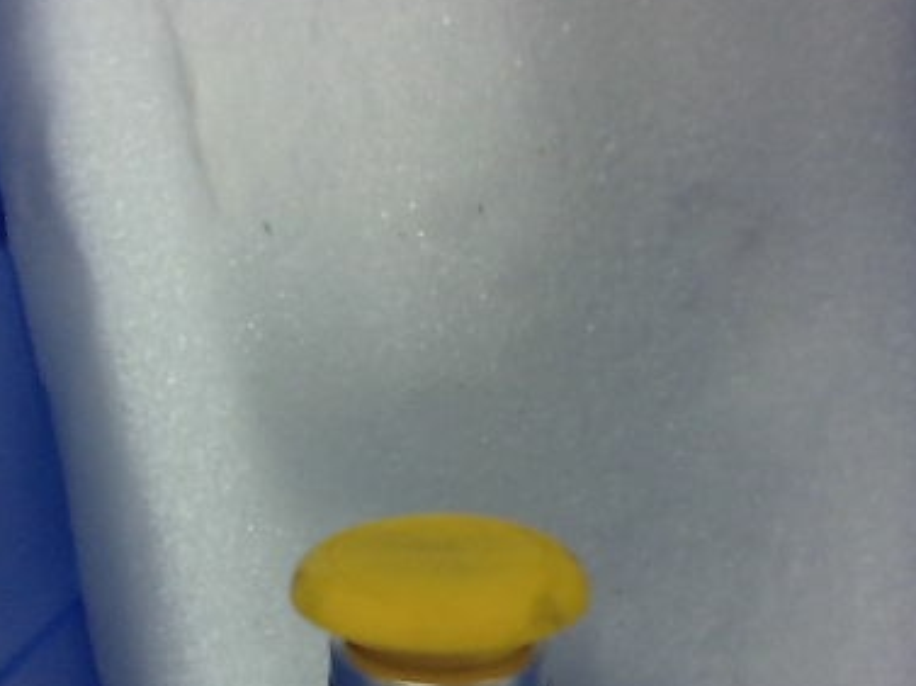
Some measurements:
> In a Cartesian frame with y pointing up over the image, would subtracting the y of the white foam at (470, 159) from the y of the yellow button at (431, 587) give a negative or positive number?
negative
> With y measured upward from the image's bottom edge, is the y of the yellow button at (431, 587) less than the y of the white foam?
yes
